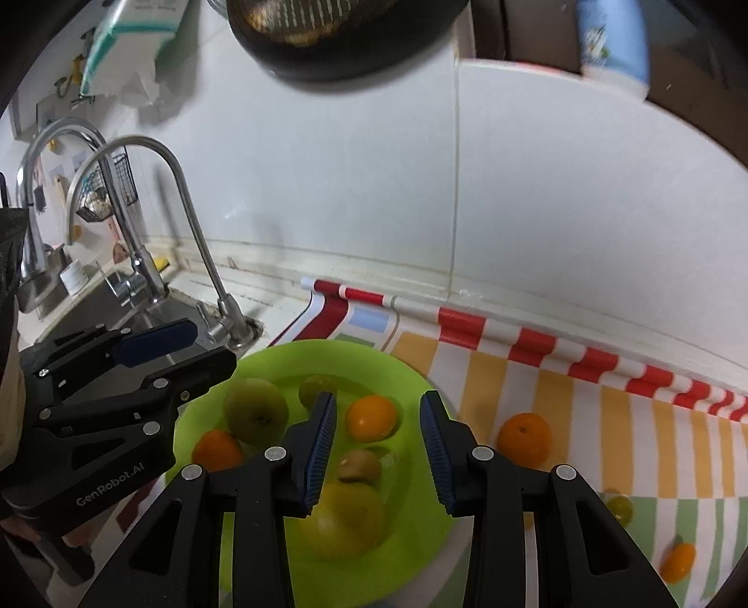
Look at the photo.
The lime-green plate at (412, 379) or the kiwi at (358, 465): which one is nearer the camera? kiwi
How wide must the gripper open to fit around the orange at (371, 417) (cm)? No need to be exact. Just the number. 4
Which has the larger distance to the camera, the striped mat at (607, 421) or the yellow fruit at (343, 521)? striped mat
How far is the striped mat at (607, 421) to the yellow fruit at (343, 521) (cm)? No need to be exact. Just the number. 23
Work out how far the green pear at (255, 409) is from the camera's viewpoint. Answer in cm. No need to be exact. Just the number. 17
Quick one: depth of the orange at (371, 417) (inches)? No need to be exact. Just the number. 7
